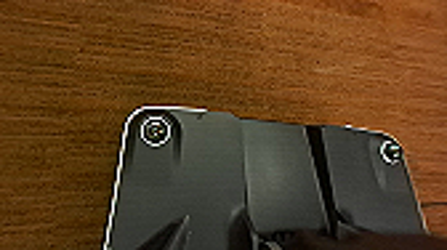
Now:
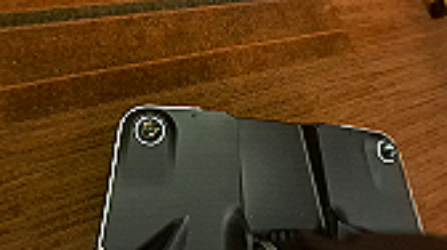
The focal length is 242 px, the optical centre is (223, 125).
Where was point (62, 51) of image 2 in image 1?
[129, 20]
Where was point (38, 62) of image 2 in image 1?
[107, 23]
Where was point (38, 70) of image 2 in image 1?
[105, 30]
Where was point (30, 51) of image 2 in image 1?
[103, 13]
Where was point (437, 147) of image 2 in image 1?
out of view
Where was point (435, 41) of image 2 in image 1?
out of view
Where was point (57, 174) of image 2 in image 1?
[90, 122]
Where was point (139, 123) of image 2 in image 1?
moved
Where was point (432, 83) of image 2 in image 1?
out of view
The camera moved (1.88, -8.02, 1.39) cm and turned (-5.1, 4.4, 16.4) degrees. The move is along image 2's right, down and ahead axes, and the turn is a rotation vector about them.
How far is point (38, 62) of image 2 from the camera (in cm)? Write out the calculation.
Same point in image 1: (107, 23)
Lens distortion: small
Corrected for the turn = (107, 23) rotated by (5.1, -4.4, -16.4) degrees = (49, 35)
Disparity in y = 35 - 62 = -27 px
Pixels from centre = 35 - 125 = -90 px
Depth = (focal length · move down - pixels from centre · move ahead) / disparity = (242 · (-8.02) - (-90) · 1.39) / (-27) = (-1940.84 - (-125.1)) / (-27) = -1815.74 / (-27) = 67.2 cm
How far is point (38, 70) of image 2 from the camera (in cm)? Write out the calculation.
Same point in image 1: (105, 30)
Lens distortion: small
Corrected for the turn = (105, 30) rotated by (5.1, -4.4, -16.4) degrees = (49, 43)
Disparity in y = 43 - 70 = -27 px
Pixels from centre = 43 - 125 = -82 px
Depth = (focal length · move down - pixels from centre · move ahead) / disparity = (242 · (-8.02) - (-82) · 1.39) / (-27) = (-1940.84 - (-113.98)) / (-27) = -1826.86 / (-27) = 67.7 cm
